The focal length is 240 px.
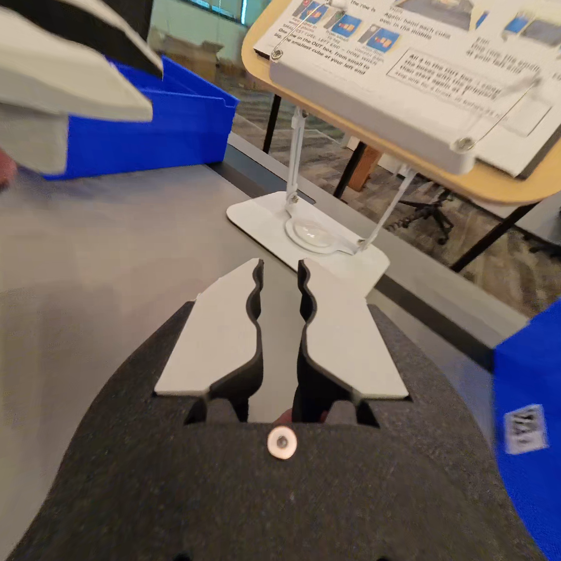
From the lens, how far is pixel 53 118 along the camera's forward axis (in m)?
0.097

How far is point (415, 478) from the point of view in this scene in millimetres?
45

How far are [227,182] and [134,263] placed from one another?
233mm

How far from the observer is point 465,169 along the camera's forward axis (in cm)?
18.6

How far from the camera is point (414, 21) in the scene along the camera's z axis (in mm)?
220

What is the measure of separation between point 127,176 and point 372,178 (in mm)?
3316

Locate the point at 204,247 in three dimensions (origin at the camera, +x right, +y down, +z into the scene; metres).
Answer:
(-0.090, -0.039, 0.279)

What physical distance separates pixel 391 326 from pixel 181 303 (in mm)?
190

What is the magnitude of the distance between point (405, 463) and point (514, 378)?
29.1 cm

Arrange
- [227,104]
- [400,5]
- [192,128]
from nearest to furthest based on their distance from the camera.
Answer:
1. [400,5]
2. [192,128]
3. [227,104]

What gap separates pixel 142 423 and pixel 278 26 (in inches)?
14.43

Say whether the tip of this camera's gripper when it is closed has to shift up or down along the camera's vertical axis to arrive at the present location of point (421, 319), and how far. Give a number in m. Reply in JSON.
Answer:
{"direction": "down", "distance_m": 0.061}

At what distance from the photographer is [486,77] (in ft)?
0.645

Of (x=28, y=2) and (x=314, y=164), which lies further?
(x=314, y=164)

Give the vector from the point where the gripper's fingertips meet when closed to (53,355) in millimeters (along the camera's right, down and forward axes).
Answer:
(-159, 63, 21)

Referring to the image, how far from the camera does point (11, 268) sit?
19.7 cm

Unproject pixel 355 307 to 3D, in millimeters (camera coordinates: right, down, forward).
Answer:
(29, 11, 91)

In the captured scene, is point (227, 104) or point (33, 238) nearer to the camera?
point (33, 238)

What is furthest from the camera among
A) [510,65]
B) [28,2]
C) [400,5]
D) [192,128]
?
[192,128]

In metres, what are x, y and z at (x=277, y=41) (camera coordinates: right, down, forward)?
(-0.003, -0.254, 0.250)

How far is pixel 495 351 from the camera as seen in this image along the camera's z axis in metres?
0.293

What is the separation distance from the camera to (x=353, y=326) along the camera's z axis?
0.271ft

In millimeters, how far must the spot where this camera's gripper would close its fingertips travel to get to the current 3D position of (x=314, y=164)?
3017

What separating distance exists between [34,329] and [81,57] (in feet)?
0.587

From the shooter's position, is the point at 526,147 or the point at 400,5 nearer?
the point at 526,147

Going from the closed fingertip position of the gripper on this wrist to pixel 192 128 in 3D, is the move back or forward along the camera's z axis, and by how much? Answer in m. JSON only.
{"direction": "forward", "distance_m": 0.214}

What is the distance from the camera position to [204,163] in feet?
1.392
